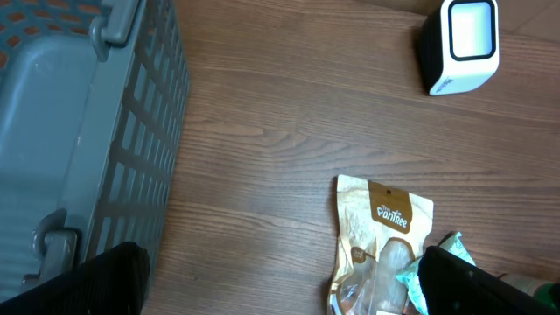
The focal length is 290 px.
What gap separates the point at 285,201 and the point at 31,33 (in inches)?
16.66

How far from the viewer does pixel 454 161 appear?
44.2 cm

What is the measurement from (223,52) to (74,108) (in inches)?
8.93

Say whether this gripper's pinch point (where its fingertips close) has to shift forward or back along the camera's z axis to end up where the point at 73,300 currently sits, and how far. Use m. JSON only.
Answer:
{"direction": "back", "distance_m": 0.030}

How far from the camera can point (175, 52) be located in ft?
0.93

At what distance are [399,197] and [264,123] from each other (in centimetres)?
22.1

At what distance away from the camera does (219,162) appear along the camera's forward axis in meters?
0.41

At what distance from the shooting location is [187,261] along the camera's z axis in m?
0.38

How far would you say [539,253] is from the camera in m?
0.42

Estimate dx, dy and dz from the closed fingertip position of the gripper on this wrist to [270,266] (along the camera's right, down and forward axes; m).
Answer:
(-0.014, 0.113, 0.290)

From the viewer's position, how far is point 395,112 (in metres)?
0.45

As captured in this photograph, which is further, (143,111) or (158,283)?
(158,283)

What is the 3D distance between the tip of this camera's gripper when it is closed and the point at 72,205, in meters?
0.10

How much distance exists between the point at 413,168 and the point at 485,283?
1.301ft

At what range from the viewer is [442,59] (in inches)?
15.96

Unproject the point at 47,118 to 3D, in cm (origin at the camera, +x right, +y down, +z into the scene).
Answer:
(-32.3, -5.5, 38.9)

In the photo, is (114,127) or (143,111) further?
(143,111)

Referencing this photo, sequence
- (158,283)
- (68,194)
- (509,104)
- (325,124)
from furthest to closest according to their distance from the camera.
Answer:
(509,104) > (325,124) > (158,283) > (68,194)

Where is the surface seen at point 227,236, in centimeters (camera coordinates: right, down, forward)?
(-7.3, 10.7, 38.7)

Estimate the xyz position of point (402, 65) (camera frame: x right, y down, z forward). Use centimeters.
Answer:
(20.1, -15.4, 46.7)

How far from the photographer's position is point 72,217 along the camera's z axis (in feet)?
0.43

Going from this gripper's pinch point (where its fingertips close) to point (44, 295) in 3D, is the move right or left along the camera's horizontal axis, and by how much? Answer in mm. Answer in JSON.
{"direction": "left", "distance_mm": 49}

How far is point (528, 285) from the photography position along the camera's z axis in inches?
14.95

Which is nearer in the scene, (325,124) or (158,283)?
(158,283)

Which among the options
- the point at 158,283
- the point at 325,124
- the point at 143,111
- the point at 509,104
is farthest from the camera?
the point at 509,104

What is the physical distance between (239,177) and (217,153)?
47 millimetres

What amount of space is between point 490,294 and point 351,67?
435 mm
